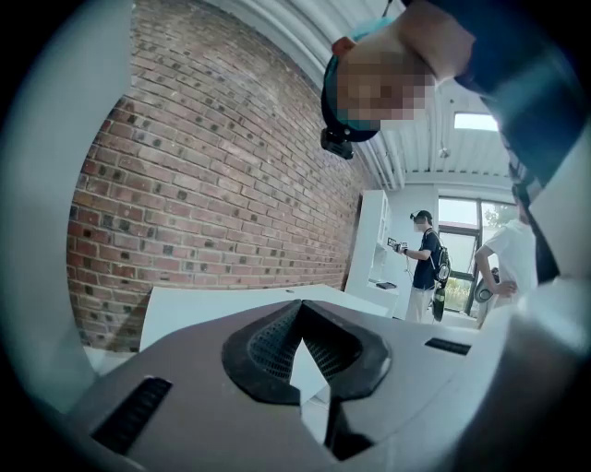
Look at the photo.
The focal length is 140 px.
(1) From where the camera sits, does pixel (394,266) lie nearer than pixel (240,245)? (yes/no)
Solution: No
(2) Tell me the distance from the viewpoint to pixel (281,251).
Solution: 88.8 cm
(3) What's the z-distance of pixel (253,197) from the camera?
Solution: 70.5 cm
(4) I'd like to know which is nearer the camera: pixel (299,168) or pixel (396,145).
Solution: Pixel (299,168)
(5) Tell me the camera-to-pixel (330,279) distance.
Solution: 139.7 cm
